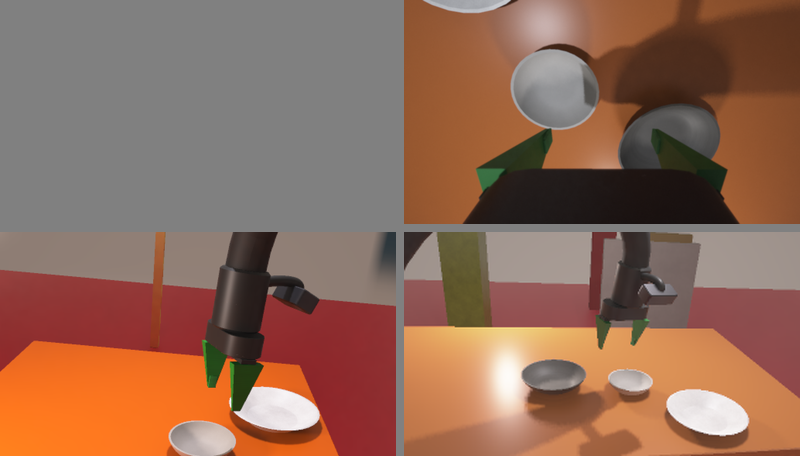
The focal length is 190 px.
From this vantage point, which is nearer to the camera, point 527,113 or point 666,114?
point 527,113

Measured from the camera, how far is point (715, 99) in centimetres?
27.2

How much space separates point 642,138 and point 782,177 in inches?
11.79

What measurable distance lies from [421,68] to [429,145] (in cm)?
11.4

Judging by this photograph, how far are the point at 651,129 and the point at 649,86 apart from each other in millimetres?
66

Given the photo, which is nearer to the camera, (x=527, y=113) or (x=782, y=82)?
(x=527, y=113)

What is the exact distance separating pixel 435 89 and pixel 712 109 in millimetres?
365

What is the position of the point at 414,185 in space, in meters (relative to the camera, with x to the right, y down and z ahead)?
(-0.297, 0.116, 0.306)

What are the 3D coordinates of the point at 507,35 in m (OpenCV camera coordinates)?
(-0.104, -0.084, 0.213)

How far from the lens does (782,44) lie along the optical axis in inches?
9.46

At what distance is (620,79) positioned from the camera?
24.7 centimetres

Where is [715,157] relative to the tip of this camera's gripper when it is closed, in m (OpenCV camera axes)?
(0.191, 0.059, 0.179)

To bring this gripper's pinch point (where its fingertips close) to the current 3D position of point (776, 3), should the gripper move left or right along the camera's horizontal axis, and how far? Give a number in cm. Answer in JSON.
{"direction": "right", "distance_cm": 19.7}

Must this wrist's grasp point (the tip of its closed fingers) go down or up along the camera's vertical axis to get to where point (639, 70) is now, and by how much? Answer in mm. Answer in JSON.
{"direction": "up", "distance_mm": 70}

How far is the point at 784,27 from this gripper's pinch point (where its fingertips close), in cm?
26.2

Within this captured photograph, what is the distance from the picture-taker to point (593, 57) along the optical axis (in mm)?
231

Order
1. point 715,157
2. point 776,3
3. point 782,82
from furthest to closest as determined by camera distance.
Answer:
point 715,157 > point 782,82 > point 776,3

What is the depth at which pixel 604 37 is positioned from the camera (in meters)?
0.221

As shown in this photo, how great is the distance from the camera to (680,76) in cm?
25.1

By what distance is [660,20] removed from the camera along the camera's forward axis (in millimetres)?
217

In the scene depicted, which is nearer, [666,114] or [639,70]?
[639,70]

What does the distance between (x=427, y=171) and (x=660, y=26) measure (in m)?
0.388

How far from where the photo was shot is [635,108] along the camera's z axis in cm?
26.9

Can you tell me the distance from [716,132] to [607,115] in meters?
0.149

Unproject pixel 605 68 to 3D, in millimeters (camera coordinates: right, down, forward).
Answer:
(5, -54, 239)

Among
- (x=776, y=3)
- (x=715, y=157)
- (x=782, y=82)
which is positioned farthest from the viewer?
(x=715, y=157)

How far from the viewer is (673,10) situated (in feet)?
0.698
